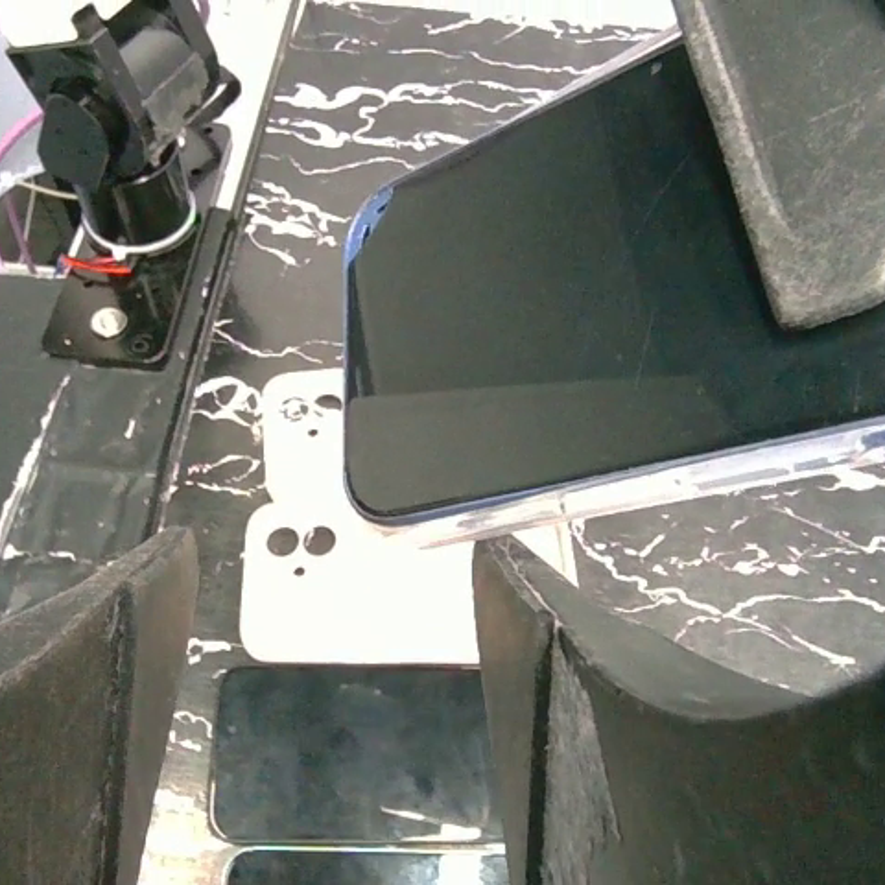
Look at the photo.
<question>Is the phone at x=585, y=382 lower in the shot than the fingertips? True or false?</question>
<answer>false</answer>
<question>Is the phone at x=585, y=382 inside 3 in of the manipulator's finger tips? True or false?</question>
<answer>true</answer>
